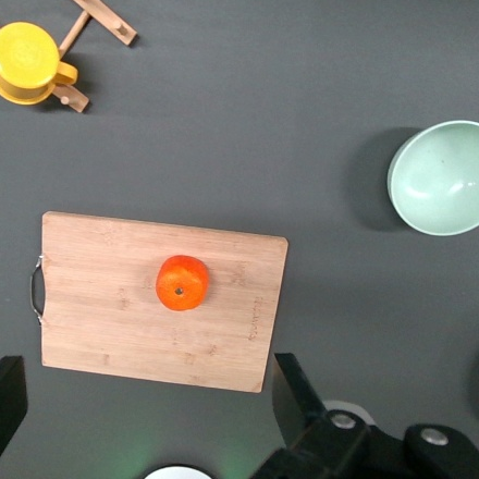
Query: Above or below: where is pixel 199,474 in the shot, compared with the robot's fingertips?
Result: Below.
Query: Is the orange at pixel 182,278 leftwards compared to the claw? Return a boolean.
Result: False
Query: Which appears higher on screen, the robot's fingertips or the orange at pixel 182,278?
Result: The orange at pixel 182,278.
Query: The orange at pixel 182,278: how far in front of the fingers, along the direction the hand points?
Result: 356 millimetres.
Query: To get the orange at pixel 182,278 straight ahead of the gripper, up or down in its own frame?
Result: Down.
